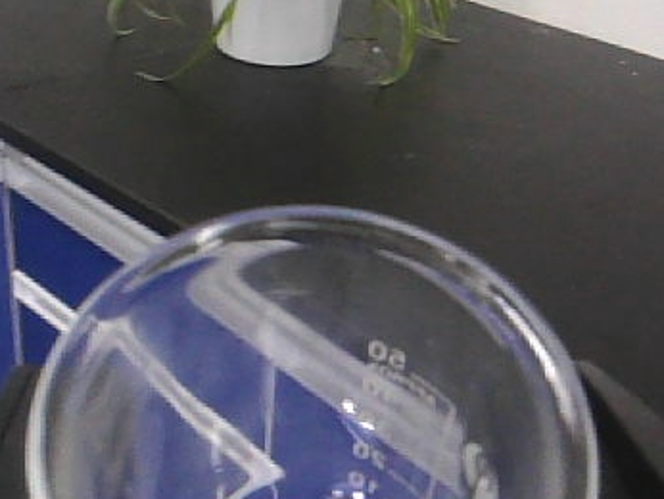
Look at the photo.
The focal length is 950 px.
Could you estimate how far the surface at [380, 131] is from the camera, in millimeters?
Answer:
970 mm
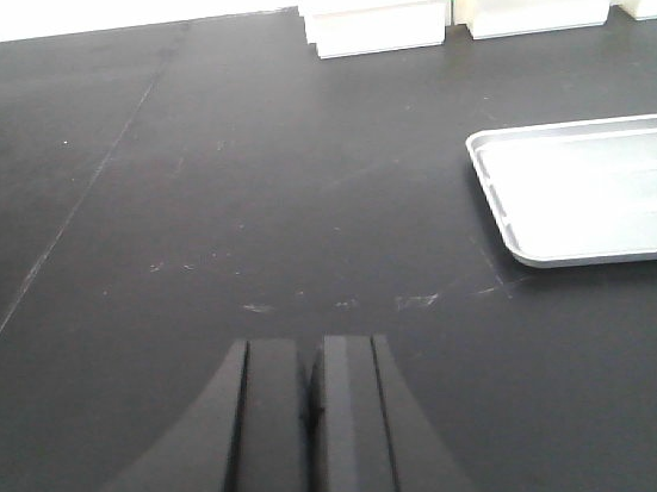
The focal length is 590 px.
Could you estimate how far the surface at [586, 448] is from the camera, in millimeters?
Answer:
239 mm
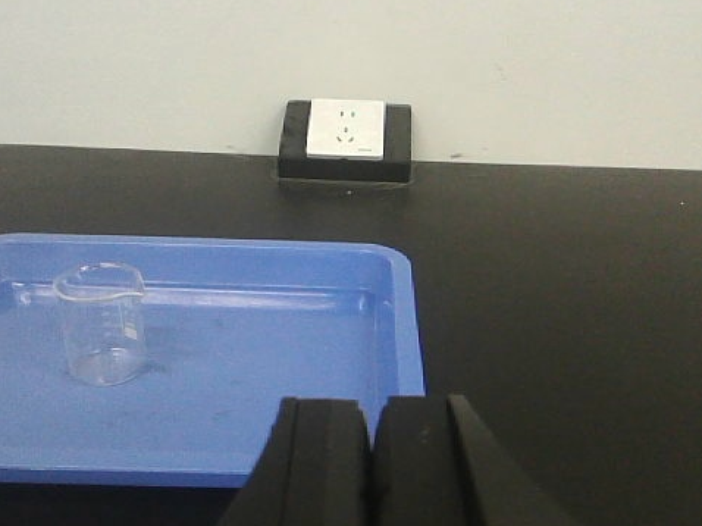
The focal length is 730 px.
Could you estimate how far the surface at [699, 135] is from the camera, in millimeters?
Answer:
854 mm
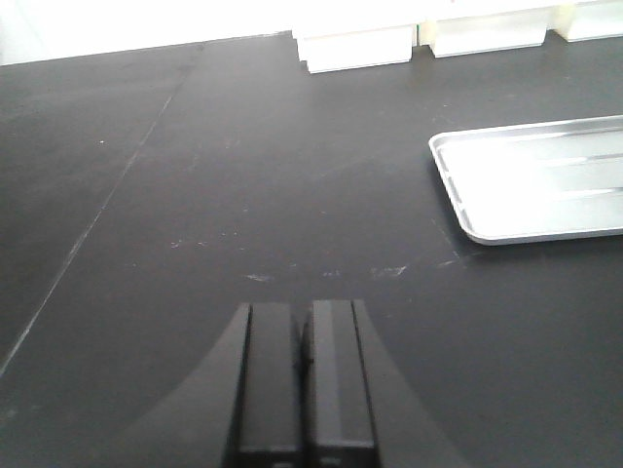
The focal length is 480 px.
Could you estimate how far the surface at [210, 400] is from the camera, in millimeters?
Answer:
78 mm
